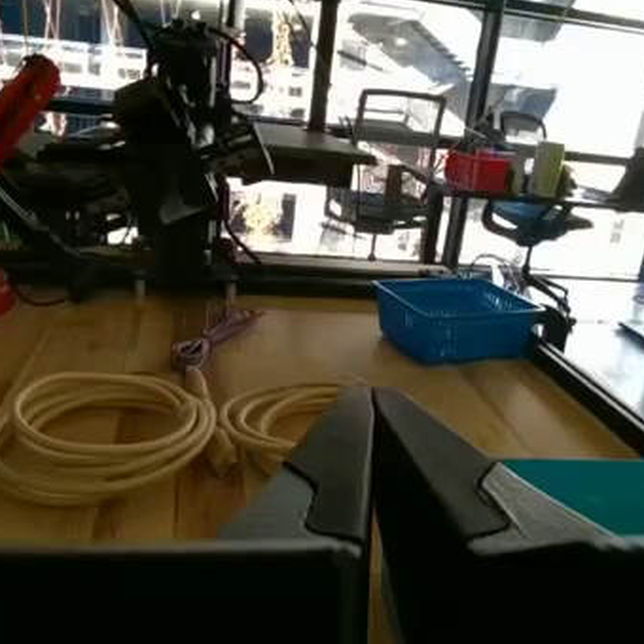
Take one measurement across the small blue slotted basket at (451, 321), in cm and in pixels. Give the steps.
Actual span: about 16.3 cm
Edges: (379, 321), (535, 321)
Span in the image = 535 - 379 = 156 px
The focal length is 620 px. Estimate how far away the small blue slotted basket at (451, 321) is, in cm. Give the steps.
Depth = focal length * actual span / span in the image = 620 * 16.3 / 156 = 64.8 cm
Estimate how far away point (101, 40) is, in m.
3.210
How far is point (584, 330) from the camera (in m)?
3.356
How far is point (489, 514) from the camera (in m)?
0.062
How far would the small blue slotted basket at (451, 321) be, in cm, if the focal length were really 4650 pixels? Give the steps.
Depth = focal length * actual span / span in the image = 4650 * 16.3 / 156 = 485.9 cm
